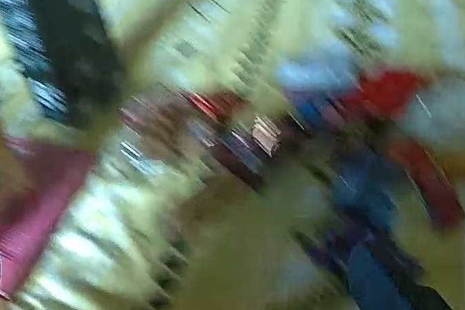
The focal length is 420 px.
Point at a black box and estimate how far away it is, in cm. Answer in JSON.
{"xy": [46, 6], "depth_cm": 41.4}
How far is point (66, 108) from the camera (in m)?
0.477
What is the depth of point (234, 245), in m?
0.321
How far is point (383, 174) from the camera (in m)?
0.292
